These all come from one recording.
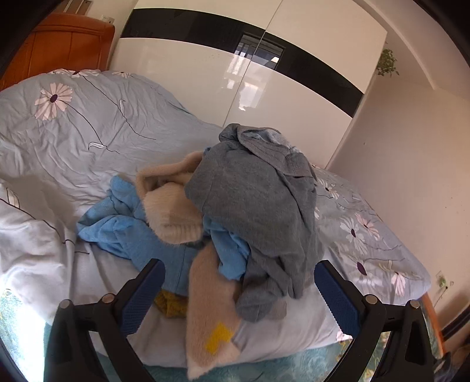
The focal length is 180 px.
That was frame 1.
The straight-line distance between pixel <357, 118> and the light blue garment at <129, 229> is 3531 mm.
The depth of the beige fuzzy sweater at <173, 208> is 211 mm.
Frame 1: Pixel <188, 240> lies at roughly 208 mm from the camera.
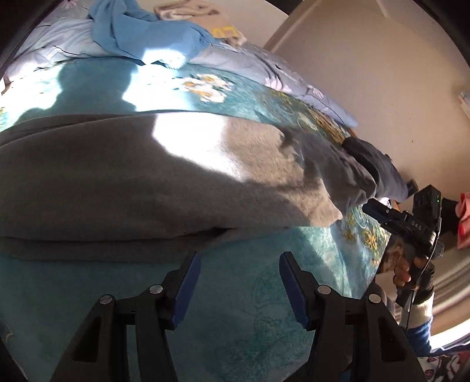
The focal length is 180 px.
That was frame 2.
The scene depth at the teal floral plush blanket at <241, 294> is 152 mm.
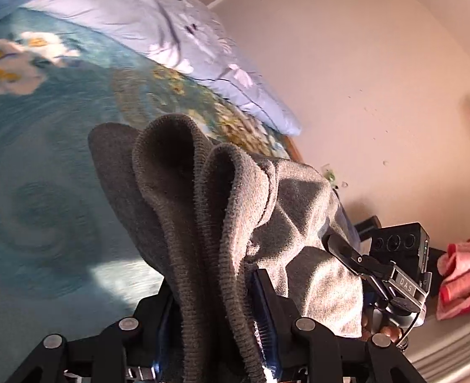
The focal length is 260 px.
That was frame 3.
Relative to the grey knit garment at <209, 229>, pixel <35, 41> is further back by 115 mm.
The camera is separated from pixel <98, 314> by 167 mm.
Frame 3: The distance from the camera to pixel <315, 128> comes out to 2212 mm.
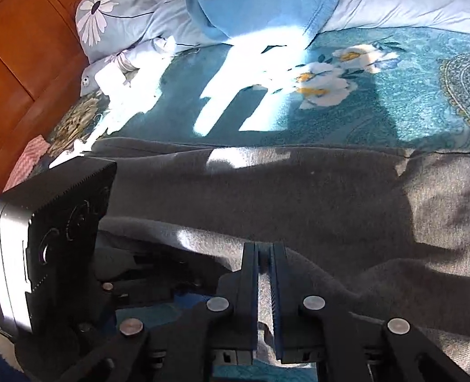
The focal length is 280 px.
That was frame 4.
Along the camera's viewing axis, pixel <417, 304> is 123 mm out.
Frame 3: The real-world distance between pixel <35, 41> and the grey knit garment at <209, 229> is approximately 348 mm.
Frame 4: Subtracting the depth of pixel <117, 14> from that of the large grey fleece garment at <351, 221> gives -406 mm.
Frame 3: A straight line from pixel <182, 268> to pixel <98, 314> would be 136 mm long.
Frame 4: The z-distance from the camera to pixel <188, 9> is 445 mm.
